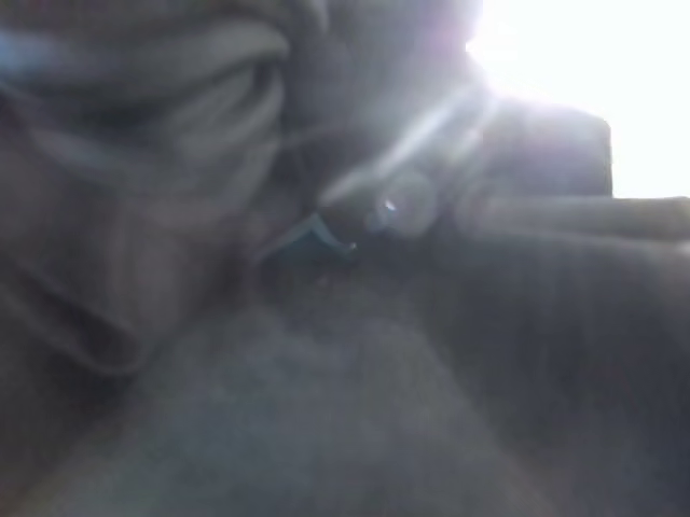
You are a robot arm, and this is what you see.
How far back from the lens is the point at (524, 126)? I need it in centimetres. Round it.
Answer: 8
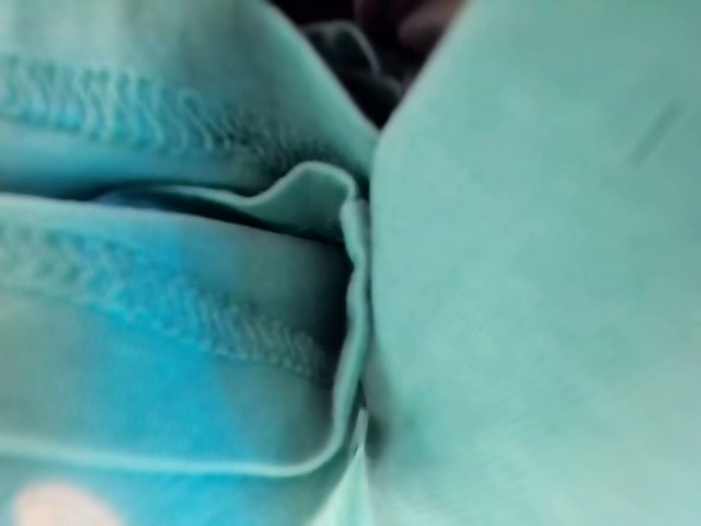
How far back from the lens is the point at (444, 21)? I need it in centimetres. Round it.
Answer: 6
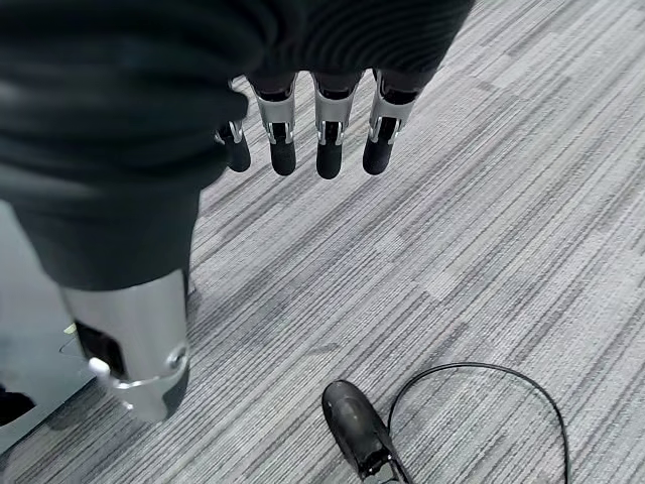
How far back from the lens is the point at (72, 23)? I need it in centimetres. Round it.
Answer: 4
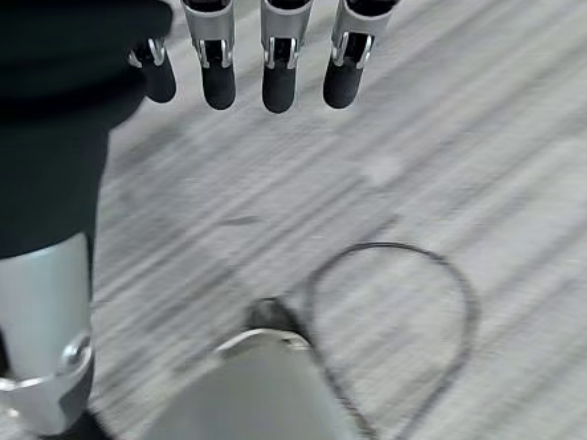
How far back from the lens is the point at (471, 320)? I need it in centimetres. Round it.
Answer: 57
